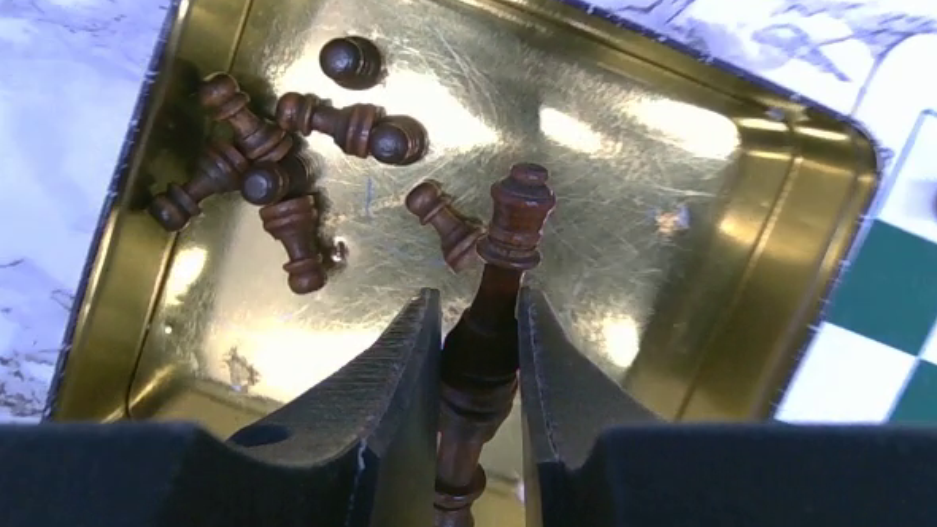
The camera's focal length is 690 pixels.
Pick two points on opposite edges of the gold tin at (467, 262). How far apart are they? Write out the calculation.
Physical size ~ 17.5 cm
Endpoints: (130, 134), (786, 384)
Apparent size = sqrt((786 - 130)**2 + (384 - 134)**2) = 702 px
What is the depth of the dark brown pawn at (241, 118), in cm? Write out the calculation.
Physical size ~ 2.9 cm
Endpoints: (205, 80), (280, 159)
Apparent size = sqrt((280 - 205)**2 + (159 - 80)**2) = 109 px
Distance from the camera = focal length * physical size / apparent size = 690 * 2.9 / 109 = 18.4 cm
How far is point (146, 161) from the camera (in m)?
0.17
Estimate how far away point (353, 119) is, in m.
0.19
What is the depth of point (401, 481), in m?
0.07
